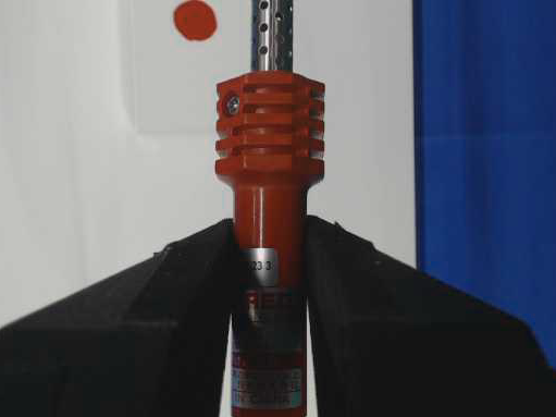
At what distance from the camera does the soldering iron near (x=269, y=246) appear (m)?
0.146 m
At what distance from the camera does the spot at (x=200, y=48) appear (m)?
0.341 m
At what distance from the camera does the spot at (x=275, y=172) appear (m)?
0.144 m
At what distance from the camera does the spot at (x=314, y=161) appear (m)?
0.150 m
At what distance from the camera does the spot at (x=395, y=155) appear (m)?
0.367 m
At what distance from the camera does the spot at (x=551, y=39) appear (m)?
0.373 m
